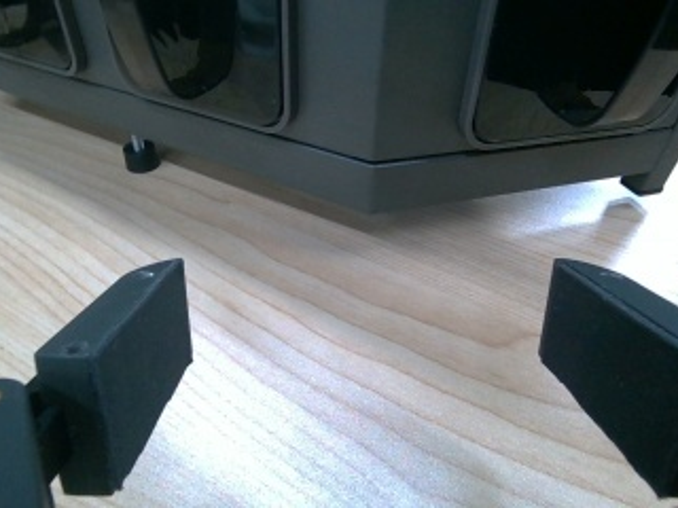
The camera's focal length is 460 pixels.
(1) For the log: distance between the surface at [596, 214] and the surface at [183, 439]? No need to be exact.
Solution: 18 cm
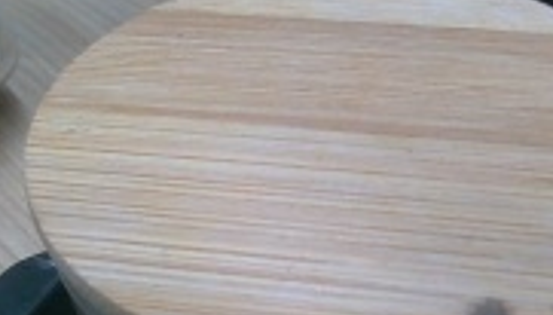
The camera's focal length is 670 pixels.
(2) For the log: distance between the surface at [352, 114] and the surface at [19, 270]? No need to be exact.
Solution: 4 cm
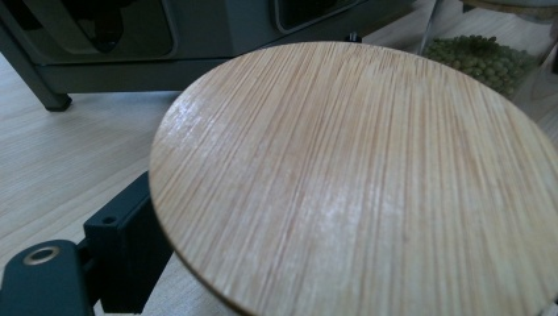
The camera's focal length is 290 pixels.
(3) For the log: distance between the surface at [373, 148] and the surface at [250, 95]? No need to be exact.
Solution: 3 cm
